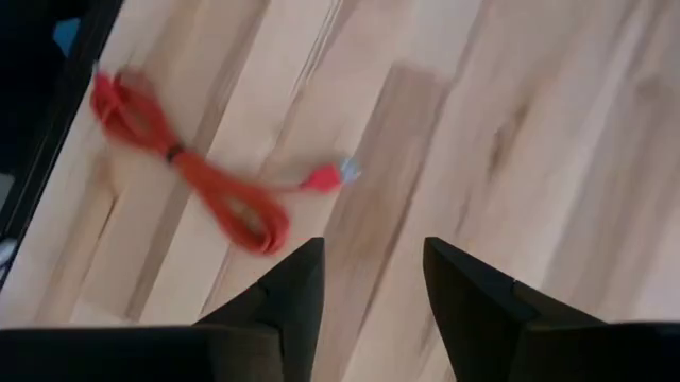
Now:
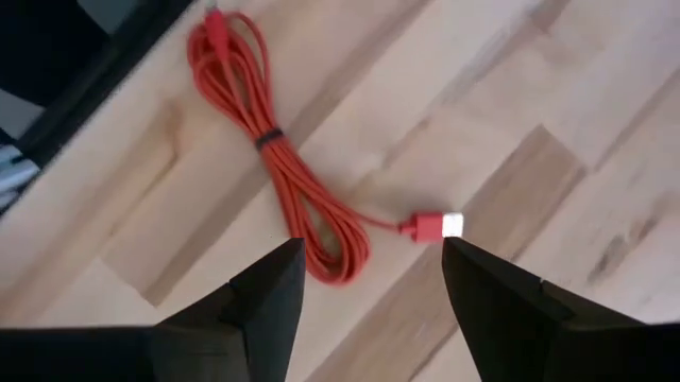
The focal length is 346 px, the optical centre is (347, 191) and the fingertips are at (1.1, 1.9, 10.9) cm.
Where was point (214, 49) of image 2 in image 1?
[110, 101]
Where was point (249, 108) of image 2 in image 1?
[151, 136]
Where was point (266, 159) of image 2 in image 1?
[184, 174]
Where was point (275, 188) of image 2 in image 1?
[200, 195]
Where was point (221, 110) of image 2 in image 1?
[132, 145]
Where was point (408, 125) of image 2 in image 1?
[288, 103]
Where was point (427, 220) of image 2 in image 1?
[324, 173]
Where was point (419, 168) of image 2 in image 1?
[308, 132]
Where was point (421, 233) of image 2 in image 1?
[326, 184]
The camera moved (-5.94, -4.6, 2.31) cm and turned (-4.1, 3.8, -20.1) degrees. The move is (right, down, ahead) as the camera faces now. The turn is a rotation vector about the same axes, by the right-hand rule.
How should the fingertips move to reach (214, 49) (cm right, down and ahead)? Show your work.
Same point in image 1: (110, 101)
Lens distortion: small
Corrected for the turn = (110, 101) rotated by (4.1, -3.8, 20.1) degrees = (121, -17)
Parallax in x = 121 - 214 = -93 px
Pixels from centre = 121 - 347 = -226 px
Depth = (focal length * move right - pixels from centre * move ahead) / parallax = (346 * (-5.94) - (-226) * 2.31) / (-93) = (-2055.24 - (-522.06)) / (-93) = -1533.18 / (-93) = 16.5 cm
Right of the camera = (x - centre x) * depth / focal length = (214 - 347) * 16.5 / 346 = -6.3 cm
Down from the camera = (y - centre y) * depth / focal length = (49 - 191) * 16.5 / 346 = -6.8 cm
Offset = (right, down, depth) - fingertips = (-6.3, -6.8, 16.5) - (1.1, 1.9, 10.9) = (-7.4, -8.7, 5.6) cm
Between the fingers? no
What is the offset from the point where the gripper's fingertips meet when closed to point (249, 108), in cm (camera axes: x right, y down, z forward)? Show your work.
Same point in image 1: (151, 136)
Lens distortion: small
Corrected for the turn = (151, 136) rotated by (4.1, -3.8, 20.1) degrees = (153, 36)
Parallax in x = 153 - 249 = -96 px
Pixels from centre = 153 - 347 = -194 px
Depth = (focal length * move right - pixels from centre * move ahead) / parallax = (346 * (-5.94) - (-194) * 2.31) / (-96) = (-2055.24 - (-448.14)) / (-96) = -1607.1 / (-96) = 16.7 cm
Right of the camera = (x - centre x) * depth / focal length = (249 - 347) * 16.7 / 346 = -4.7 cm
Down from the camera = (y - centre y) * depth / focal length = (108 - 191) * 16.7 / 346 = -4.0 cm
Offset = (right, down, depth) - fingertips = (-4.7, -4.0, 16.7) - (1.1, 1.9, 10.9) = (-5.8, -5.9, 5.8) cm
Between the fingers? no
